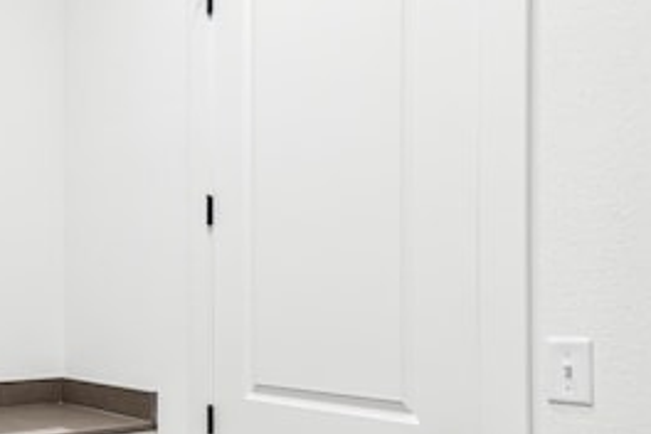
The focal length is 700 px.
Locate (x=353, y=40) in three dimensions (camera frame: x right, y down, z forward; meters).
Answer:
(0.04, -0.39, 1.73)

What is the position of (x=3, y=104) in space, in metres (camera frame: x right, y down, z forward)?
(-1.19, -0.43, 2.47)

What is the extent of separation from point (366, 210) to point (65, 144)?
1.48 meters

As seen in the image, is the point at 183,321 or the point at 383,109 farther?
the point at 183,321

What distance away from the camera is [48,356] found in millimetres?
2480

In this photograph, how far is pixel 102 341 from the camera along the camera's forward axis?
2338mm

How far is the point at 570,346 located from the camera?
4.39 ft

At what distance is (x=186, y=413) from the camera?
2.01m

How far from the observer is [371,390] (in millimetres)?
1610

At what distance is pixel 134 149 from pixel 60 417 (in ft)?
3.09

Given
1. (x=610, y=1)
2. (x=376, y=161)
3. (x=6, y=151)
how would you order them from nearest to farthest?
(x=610, y=1)
(x=376, y=161)
(x=6, y=151)

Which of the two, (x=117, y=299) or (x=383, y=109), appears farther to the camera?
(x=117, y=299)

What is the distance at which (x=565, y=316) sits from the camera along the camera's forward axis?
1357 mm

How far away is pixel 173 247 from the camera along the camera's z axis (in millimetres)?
2099

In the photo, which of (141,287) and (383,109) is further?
(141,287)

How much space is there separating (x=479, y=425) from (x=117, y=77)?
1.66 metres

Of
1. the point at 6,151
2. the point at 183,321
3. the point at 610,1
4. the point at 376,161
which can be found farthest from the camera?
the point at 6,151

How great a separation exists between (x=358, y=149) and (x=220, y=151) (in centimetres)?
47

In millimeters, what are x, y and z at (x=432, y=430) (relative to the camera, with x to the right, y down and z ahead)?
(211, 444, 1497)

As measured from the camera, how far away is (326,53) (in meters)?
1.78

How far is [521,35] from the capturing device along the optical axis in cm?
146

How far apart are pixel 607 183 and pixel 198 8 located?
49.2 inches

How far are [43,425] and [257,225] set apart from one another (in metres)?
0.94
